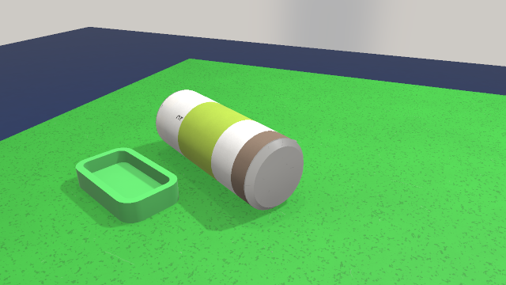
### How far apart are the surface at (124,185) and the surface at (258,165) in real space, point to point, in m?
0.11 meters.

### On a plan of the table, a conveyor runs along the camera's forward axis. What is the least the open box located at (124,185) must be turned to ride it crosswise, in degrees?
43 deg.

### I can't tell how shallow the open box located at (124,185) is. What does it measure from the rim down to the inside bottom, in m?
0.01 meters.

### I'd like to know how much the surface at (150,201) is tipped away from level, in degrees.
89 deg.

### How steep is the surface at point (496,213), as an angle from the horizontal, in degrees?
0 deg.

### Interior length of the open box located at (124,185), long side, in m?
0.07 meters.

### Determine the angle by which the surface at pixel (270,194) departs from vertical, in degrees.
0 deg.

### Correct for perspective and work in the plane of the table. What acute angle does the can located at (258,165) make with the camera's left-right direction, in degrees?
51 deg.

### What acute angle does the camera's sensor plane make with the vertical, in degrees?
26 deg.

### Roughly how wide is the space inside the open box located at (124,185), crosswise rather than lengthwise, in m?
0.04 meters.

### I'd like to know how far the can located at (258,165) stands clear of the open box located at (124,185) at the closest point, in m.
0.02 meters.

